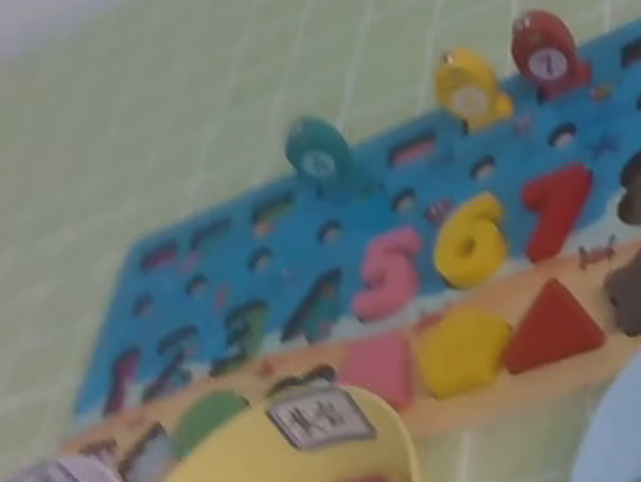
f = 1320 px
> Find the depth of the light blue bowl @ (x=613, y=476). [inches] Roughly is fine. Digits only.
14
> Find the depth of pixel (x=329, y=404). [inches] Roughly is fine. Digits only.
17
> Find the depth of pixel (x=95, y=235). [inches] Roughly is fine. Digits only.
28
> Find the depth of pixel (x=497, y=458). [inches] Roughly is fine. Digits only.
17
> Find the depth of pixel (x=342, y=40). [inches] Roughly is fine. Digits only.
26
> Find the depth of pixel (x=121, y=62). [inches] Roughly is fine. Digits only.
33
